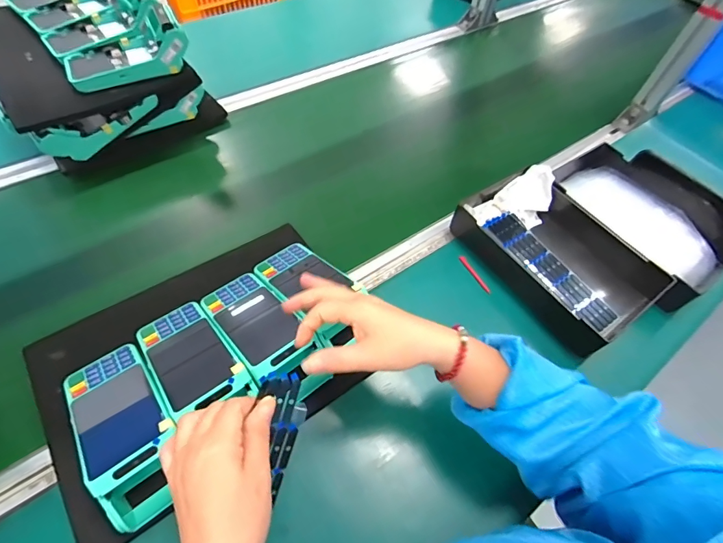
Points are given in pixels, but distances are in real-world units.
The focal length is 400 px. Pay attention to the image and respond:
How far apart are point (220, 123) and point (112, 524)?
0.609 meters

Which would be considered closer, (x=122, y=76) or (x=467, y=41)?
(x=122, y=76)

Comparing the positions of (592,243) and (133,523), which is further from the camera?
(592,243)

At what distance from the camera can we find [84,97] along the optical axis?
55.9 centimetres

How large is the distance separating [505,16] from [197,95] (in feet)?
2.812

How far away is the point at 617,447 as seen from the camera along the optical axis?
0.307 m

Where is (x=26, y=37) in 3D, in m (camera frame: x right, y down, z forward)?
(-0.524, -0.365, 0.626)

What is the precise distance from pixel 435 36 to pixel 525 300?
782mm

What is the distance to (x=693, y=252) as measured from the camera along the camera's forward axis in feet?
1.869

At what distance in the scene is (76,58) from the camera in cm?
58.5

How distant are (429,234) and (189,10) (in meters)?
1.353

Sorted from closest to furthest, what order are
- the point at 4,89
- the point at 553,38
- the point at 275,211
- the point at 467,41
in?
1. the point at 4,89
2. the point at 275,211
3. the point at 467,41
4. the point at 553,38

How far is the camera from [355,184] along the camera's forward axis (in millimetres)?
895

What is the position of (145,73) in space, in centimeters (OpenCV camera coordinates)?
(-31.5, -28.9, 58.3)

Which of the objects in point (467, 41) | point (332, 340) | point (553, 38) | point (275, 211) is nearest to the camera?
point (332, 340)

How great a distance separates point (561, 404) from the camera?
0.336 meters

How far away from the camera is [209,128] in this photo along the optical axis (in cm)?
71.1

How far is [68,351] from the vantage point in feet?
1.459

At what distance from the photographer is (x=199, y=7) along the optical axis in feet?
4.602

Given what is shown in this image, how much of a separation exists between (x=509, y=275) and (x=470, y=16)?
74.4 centimetres

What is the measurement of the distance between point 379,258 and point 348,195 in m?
0.372

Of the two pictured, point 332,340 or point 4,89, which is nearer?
point 332,340

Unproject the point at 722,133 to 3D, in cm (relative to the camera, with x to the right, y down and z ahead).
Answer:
(77.0, -29.4, 85.3)
